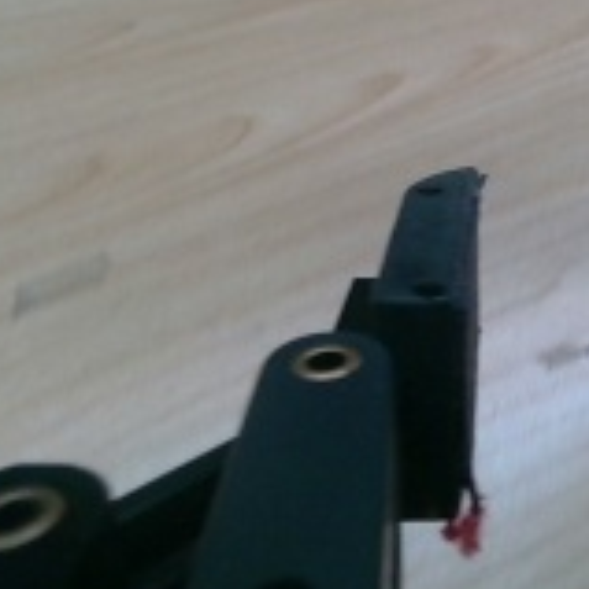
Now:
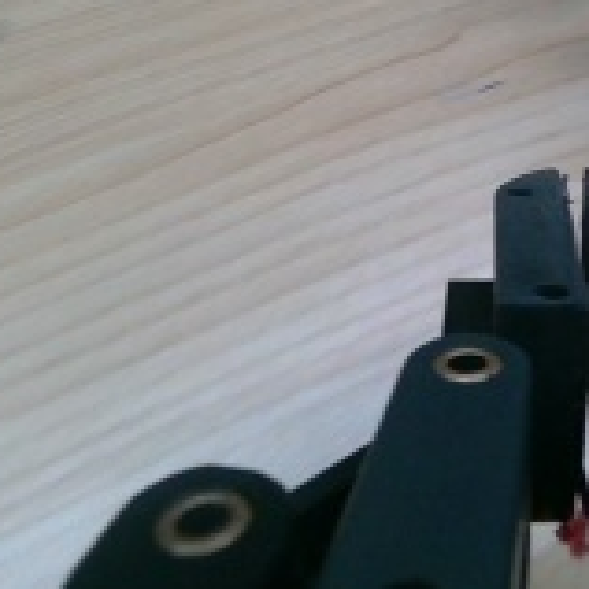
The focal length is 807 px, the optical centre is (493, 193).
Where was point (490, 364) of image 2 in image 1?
on the gripper
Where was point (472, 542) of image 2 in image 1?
on the gripper
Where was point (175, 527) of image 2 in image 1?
on the gripper
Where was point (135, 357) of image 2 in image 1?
out of view
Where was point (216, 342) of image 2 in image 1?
out of view
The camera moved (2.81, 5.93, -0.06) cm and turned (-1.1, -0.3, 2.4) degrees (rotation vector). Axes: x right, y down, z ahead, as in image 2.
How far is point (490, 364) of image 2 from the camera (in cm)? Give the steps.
In image 1: it moves with the camera, so can't triangulate
Estimated depth ≈ 7.2 cm
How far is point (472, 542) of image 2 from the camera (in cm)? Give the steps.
In image 1: it moves with the camera, so can't triangulate
Estimated depth ≈ 5.2 cm
